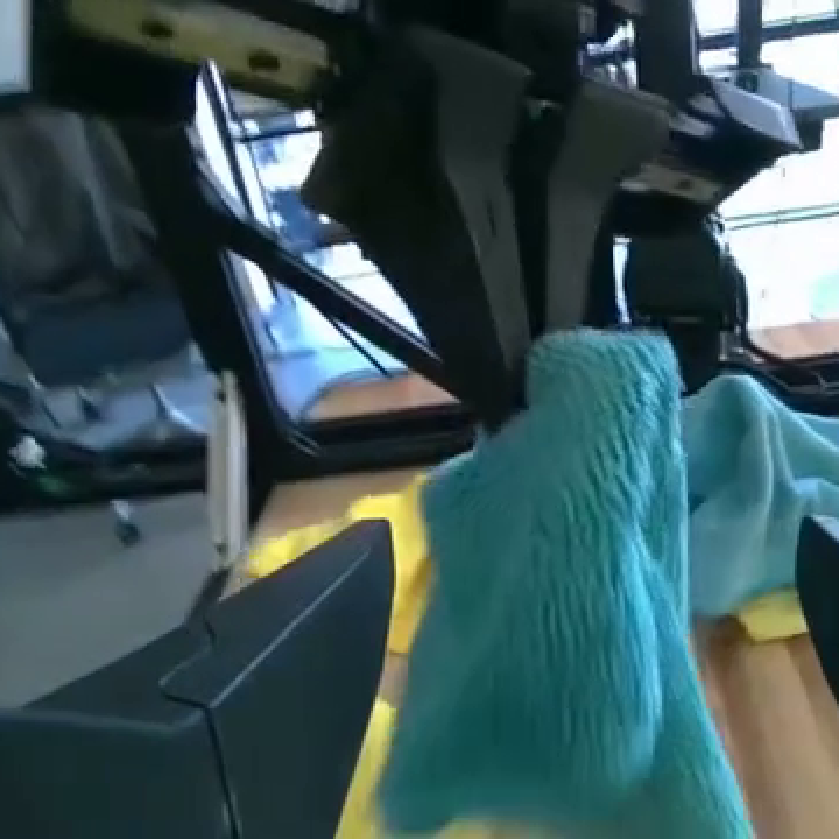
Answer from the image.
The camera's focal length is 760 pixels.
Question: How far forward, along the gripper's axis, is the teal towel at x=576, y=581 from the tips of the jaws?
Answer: About 10 millimeters.

